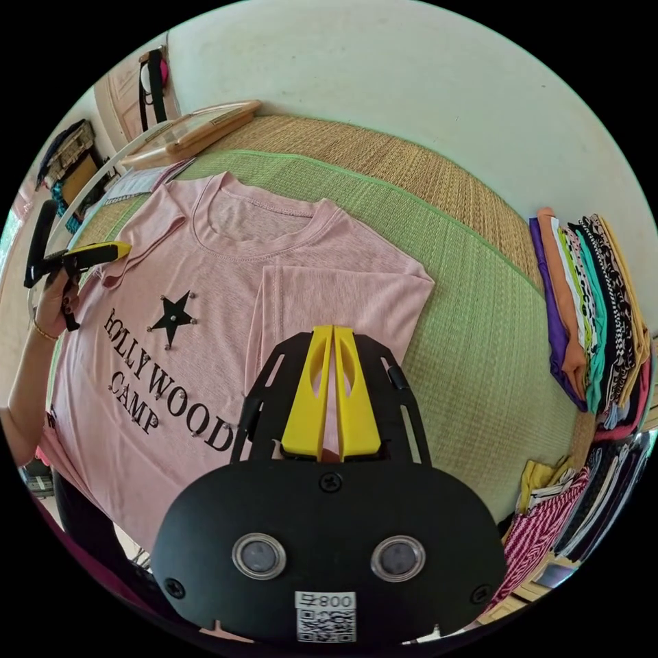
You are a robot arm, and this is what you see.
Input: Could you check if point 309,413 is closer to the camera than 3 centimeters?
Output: no
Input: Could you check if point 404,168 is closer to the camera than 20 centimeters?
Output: no
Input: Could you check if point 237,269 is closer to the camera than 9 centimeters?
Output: no
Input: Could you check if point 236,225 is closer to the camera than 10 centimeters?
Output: no
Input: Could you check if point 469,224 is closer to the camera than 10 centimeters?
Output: no
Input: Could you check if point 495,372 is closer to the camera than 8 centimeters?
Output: no
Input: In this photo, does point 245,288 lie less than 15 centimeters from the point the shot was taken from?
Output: no
